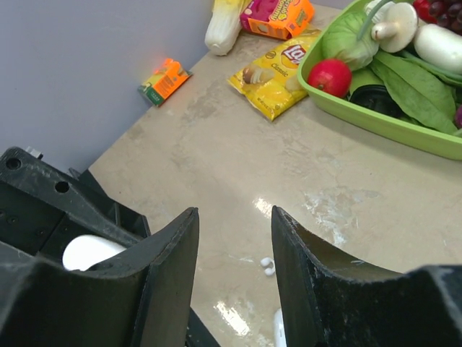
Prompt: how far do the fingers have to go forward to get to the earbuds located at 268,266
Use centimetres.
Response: It's 9.8 centimetres.

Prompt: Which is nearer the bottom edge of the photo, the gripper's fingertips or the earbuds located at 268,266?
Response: The earbuds located at 268,266 is closer to the bottom edge than the gripper's fingertips.

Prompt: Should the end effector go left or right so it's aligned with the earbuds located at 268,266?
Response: For the earbuds located at 268,266, it's right.

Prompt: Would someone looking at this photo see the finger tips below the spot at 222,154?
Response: Yes.

